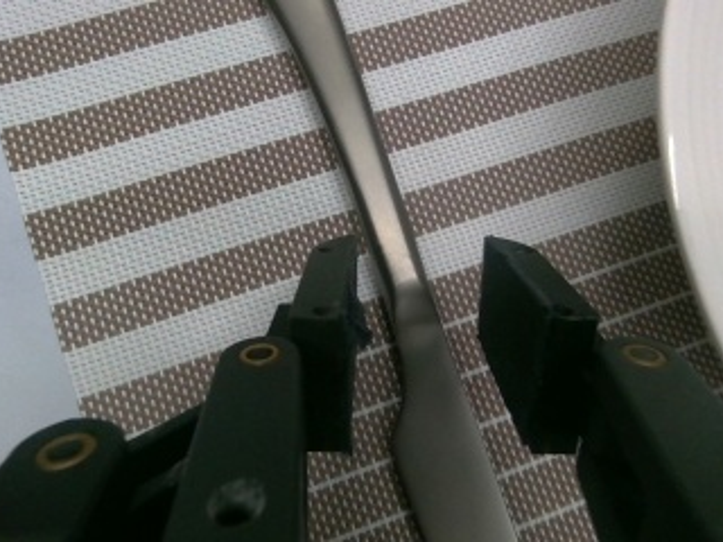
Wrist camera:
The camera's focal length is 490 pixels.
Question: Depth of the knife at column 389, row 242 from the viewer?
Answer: ~4.8 in

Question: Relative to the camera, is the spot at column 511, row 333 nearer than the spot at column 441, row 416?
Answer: yes

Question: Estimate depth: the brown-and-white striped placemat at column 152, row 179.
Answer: ~4.8 in

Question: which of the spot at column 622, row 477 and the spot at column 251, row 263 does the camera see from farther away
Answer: the spot at column 251, row 263

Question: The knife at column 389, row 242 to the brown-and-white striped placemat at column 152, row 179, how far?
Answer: ~2.4 in

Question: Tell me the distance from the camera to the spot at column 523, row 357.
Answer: ~3.2 in

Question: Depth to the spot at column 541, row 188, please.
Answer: ~5.0 in

